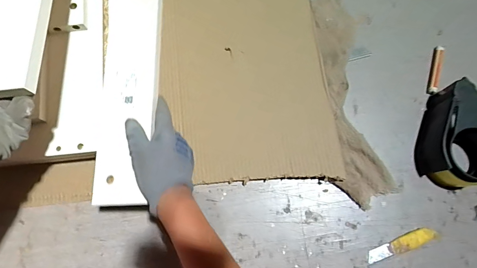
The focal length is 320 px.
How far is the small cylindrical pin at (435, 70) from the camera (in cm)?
55.3
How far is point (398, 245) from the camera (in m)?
0.479
